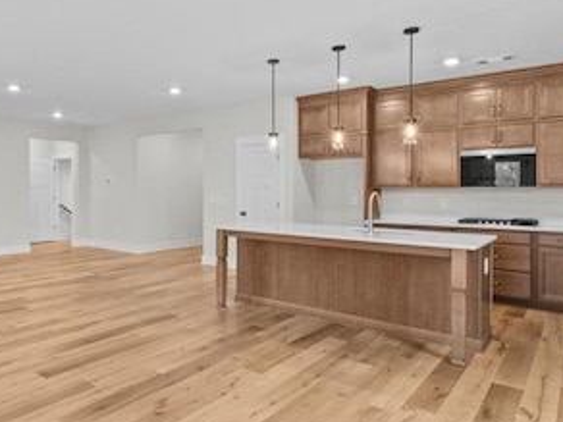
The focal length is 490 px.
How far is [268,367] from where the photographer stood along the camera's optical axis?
138 inches

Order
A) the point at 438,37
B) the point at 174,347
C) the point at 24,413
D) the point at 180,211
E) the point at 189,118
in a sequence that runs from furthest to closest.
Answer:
the point at 180,211
the point at 189,118
the point at 438,37
the point at 174,347
the point at 24,413

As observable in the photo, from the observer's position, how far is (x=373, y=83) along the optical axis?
637 cm

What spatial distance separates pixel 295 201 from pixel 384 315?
9.45 feet

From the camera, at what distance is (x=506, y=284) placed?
5732 mm

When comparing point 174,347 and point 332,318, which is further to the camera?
point 332,318

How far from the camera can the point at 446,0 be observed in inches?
144

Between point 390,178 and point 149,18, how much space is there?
3973 millimetres

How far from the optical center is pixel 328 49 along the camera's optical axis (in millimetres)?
4685

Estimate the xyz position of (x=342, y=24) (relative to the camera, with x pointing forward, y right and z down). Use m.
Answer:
(4.01, 0.43, -1.50)

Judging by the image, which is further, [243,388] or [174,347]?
[174,347]

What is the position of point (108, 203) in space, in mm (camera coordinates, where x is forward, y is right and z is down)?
(9447, -3583, -159)

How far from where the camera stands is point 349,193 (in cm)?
729

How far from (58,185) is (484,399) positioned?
10.1 meters

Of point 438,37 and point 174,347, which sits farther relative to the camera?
point 438,37

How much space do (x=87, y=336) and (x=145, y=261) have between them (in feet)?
13.8

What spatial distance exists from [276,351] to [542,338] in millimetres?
2334

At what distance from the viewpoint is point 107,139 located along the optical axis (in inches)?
369

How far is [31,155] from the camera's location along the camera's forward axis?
33.4ft

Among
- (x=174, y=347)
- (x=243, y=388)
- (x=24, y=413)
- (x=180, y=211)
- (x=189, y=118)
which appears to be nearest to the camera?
(x=24, y=413)

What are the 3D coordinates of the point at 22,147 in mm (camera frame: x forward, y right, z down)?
(8522, -5009, -1223)

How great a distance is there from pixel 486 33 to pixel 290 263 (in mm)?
2667

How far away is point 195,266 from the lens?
300 inches
